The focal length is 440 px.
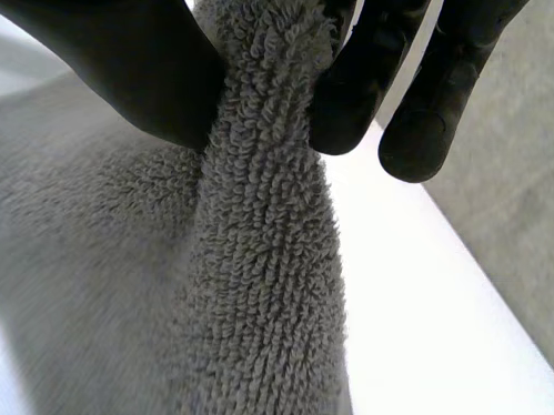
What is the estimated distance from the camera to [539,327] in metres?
0.58

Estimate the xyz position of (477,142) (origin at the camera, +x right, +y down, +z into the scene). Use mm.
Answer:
(295, -96, 638)

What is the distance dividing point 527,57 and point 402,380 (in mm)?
468

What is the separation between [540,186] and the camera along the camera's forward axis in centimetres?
57.9

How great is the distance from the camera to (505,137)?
0.61 meters

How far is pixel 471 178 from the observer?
647 millimetres

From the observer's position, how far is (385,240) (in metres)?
0.53

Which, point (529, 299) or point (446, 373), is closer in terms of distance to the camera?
point (446, 373)

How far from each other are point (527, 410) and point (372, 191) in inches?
11.80

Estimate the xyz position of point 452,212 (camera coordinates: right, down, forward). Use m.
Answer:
(0.267, 0.007, 0.669)

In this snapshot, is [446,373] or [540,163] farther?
[540,163]

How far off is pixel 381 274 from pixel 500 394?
174 mm

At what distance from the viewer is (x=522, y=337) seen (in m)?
0.58

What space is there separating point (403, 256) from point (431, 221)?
13.3 cm

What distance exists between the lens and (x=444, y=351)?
1.513ft

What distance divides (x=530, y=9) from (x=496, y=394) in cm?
49.3

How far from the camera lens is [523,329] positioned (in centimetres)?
59.7

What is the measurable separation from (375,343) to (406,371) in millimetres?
38

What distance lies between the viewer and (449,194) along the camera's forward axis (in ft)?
2.21

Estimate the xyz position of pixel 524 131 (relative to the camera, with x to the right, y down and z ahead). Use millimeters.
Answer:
(338, -104, 590)
